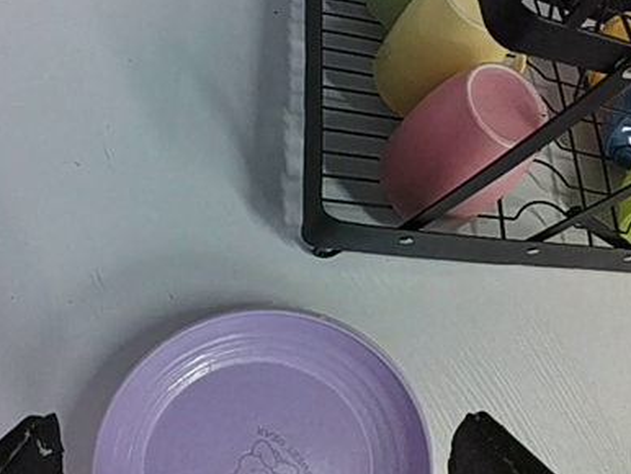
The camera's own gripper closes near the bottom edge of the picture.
Q: How much distance separates the camera from the rack at (519, 249)? Use a full sentence.
A: The distance from the camera to the rack at (519, 249) is 34.1 cm.
Q: do i go right to grab the rack at (519, 249)? Yes or no?
A: yes
